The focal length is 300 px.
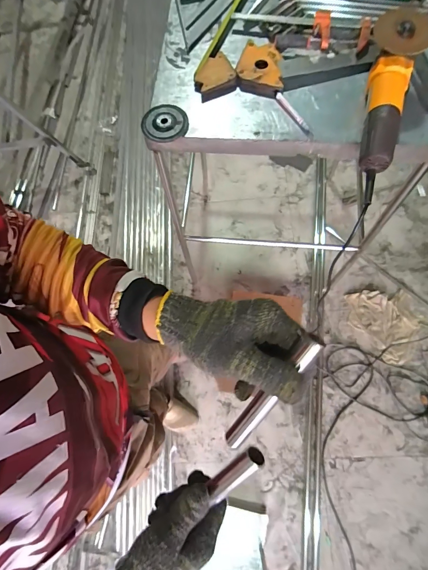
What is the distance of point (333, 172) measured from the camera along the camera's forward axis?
1512 millimetres

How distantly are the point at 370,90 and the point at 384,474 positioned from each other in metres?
1.247

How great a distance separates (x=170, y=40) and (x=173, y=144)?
0.851 feet

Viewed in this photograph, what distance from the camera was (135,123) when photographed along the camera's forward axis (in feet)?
5.480

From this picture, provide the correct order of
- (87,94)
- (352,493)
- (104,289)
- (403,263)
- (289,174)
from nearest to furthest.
1. (104,289)
2. (352,493)
3. (403,263)
4. (289,174)
5. (87,94)

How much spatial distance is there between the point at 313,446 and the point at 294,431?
0.090 m

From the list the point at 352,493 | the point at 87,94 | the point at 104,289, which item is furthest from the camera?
the point at 87,94

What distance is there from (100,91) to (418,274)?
6.143ft

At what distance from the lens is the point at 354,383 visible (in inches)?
47.76

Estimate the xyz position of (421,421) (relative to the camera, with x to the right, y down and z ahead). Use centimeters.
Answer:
(80.0, 53.3, 114.9)

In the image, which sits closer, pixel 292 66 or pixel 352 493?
pixel 292 66

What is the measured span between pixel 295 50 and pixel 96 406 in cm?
77.4

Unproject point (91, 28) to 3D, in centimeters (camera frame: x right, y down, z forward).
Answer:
(-68.4, -142.0, 179.4)

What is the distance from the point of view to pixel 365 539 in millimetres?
1032

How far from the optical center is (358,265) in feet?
4.475

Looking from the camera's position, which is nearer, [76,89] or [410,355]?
[410,355]

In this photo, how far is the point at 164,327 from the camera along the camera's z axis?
27.8 cm

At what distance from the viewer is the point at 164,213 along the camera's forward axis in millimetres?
1495

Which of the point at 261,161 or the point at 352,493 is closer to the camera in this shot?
the point at 352,493

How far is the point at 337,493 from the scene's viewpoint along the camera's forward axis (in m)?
1.097

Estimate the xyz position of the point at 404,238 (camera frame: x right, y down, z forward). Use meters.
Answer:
(0.859, -0.204, 1.393)

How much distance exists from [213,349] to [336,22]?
30.85 inches

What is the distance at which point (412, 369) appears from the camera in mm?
1219
